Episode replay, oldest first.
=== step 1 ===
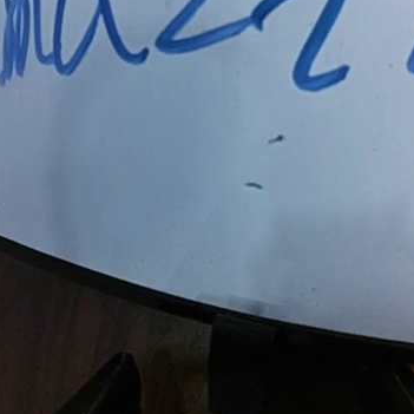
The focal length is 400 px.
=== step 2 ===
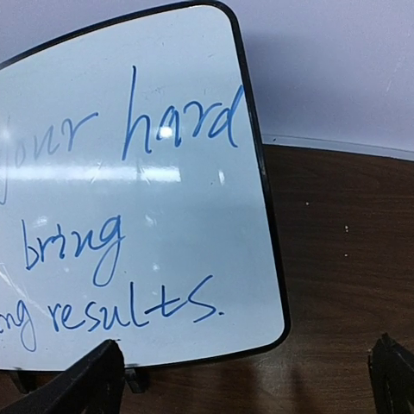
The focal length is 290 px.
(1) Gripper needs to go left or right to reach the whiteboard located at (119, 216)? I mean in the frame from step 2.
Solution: left
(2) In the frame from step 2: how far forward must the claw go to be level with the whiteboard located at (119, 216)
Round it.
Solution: 12 centimeters
